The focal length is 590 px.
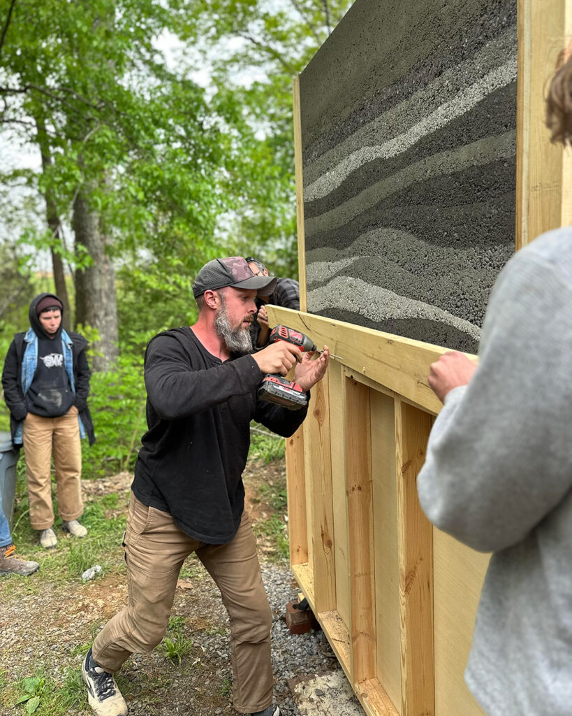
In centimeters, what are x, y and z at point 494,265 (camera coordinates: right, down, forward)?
(55, -24, 156)

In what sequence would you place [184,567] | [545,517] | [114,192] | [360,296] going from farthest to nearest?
[114,192] → [184,567] → [360,296] → [545,517]

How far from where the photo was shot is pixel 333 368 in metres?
3.09

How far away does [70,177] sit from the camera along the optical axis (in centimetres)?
882

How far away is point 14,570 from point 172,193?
6.41m

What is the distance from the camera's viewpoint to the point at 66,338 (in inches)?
228

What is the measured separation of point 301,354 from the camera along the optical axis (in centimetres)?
268

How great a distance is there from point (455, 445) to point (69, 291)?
21.3 m

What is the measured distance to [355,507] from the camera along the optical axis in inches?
110

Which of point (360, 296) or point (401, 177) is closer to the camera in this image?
point (401, 177)

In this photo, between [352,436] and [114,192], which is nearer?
[352,436]

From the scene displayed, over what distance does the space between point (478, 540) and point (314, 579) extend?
8.50 feet

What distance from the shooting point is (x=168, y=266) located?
12.6 meters

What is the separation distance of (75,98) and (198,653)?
9249mm

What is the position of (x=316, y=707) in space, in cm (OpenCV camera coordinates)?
(16, 182, 310)

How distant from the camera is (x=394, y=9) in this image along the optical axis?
6.63 feet

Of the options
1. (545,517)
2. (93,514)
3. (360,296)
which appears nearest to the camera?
(545,517)

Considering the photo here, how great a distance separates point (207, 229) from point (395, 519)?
829cm

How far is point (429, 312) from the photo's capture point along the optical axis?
76.2 inches

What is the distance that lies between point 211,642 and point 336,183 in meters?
2.95

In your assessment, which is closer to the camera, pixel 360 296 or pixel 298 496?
pixel 360 296

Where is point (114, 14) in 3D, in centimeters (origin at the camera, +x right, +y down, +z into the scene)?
(-287, -574, 992)

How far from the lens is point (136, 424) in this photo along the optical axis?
7410 millimetres
